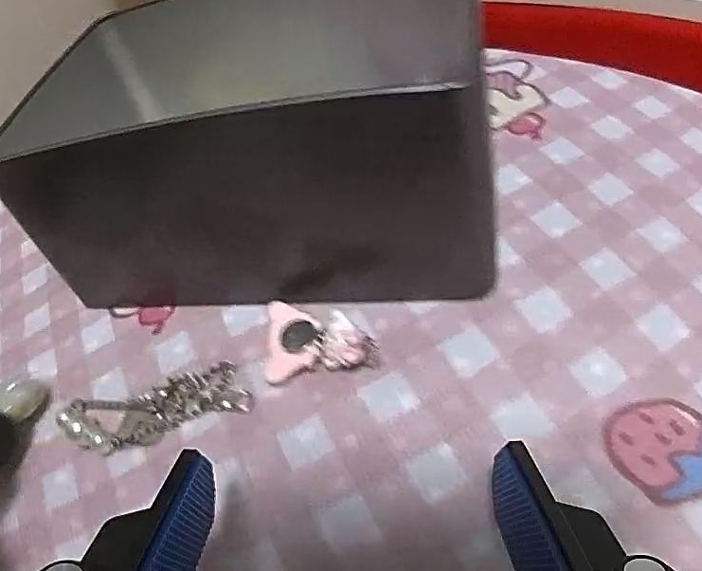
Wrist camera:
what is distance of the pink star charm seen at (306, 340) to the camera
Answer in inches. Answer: 6 inches
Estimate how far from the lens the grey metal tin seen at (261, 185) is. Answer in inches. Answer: 5 inches
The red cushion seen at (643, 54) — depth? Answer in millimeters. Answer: 964 millimeters
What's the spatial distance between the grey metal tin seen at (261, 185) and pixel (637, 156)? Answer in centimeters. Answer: 13 centimeters
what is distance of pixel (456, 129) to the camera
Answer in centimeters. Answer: 12 centimeters
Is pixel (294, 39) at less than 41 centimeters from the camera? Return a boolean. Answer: true
